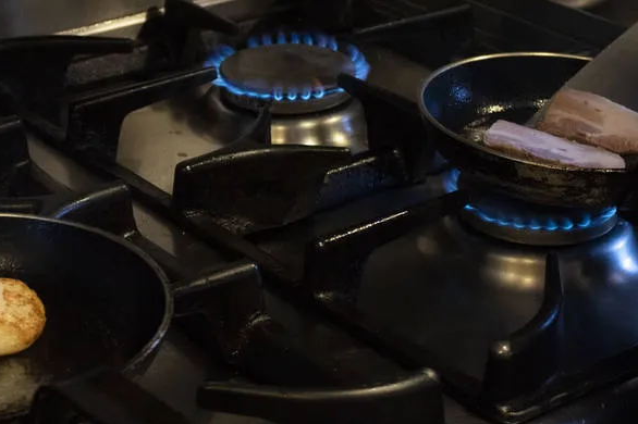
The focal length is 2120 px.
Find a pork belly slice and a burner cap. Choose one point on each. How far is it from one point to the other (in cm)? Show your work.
Pork belly slice: pixel (548, 147), depth ≈ 133.0 cm
Burner cap: pixel (534, 221), depth ≈ 134.7 cm
Difference in the image plane ≈ 4.8 cm
Depth difference = 134.7 - 133.0 = 1.7 cm
Distance = √(difference in the image plane² + depth difference²) = √(4.8² + 1.7²) = 5.1 cm
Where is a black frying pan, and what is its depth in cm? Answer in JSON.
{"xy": [518, 101], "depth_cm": 148.2}
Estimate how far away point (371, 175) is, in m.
1.410
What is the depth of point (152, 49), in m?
1.653
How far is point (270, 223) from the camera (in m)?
1.372
